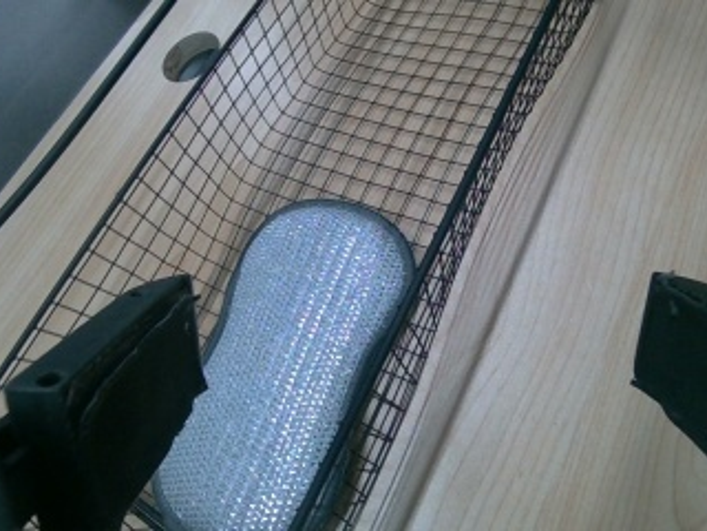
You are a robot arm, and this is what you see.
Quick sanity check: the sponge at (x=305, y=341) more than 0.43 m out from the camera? No.
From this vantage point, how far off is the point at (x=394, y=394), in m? 0.225 m.
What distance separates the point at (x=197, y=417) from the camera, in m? 0.226 m.
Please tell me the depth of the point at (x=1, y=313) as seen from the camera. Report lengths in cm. 32.3 cm.
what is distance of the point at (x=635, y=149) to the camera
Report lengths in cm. 23.7 cm.
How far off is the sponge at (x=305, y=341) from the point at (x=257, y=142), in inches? 5.9 in.
